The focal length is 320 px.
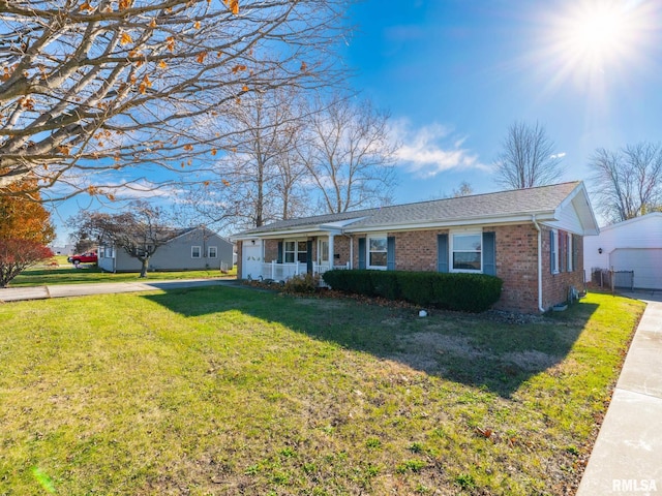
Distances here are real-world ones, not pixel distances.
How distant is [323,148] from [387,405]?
81.7 feet

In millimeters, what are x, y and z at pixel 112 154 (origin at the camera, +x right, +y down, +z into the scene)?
(-2385, -1021, 3477)

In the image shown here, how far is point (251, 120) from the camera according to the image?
170 inches

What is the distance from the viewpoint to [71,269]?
32.7 m

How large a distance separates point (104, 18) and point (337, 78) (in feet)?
7.51

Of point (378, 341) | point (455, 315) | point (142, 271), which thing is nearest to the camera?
point (378, 341)

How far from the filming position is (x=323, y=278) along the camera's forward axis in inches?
525

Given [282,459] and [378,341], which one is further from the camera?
[378,341]

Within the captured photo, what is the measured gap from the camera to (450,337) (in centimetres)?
661

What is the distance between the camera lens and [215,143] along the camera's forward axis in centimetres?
381

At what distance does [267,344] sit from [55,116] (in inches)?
177

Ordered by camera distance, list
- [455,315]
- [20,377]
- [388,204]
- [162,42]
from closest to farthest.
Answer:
[162,42]
[20,377]
[455,315]
[388,204]

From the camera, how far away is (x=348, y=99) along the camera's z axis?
431 cm

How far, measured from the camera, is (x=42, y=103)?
3.20 metres

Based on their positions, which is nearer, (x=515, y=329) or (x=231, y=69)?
(x=231, y=69)

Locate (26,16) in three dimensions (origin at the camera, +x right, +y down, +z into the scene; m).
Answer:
(-2.49, -1.90, 2.61)

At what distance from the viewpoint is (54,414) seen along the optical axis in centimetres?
346

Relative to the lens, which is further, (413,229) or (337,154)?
(337,154)

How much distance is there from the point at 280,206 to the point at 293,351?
21.2 metres

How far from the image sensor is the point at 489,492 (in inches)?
93.1

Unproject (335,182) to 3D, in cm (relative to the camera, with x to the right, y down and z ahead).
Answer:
(41, -582, 2827)

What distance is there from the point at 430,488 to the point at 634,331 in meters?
8.05

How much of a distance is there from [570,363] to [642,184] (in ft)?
105
